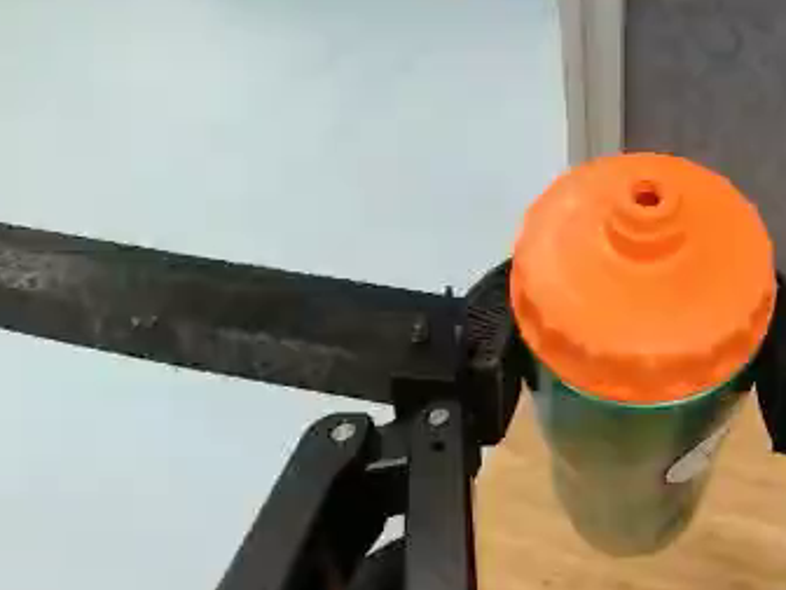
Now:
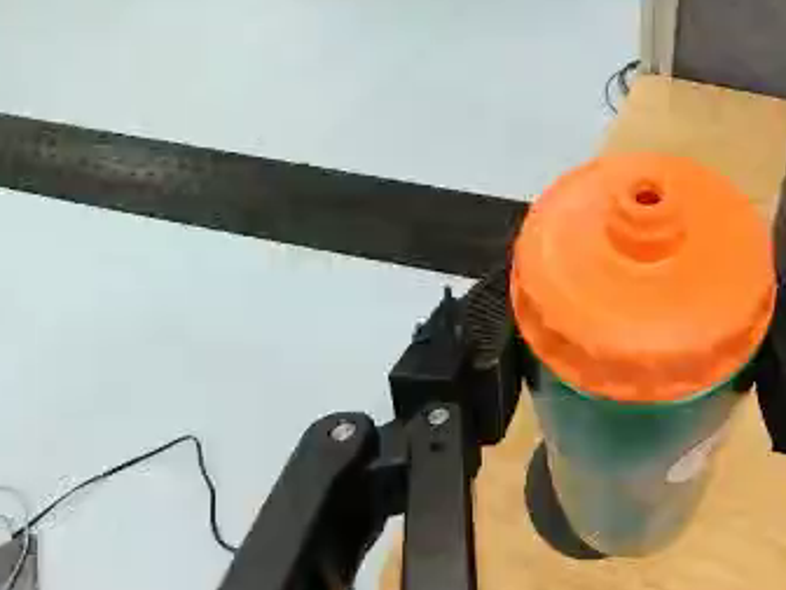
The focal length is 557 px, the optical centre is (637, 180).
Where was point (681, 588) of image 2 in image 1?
out of view
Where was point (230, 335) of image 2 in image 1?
[110, 499]
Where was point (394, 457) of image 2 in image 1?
on the gripper
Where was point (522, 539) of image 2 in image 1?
out of view
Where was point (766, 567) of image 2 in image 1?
out of view
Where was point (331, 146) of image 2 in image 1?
[249, 233]
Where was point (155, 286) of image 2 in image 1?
[28, 431]
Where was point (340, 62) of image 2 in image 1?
[268, 124]
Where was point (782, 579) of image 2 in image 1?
out of view
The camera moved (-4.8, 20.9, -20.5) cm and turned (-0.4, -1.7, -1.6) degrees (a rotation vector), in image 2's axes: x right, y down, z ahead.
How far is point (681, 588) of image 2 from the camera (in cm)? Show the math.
Match in image 1: out of view, so can't triangulate
Depth ≈ 36.2 cm
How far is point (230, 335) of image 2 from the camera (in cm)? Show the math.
Match in image 1: (110, 499)
Lens distortion: too large to triangulate
Depth ≈ 123.8 cm
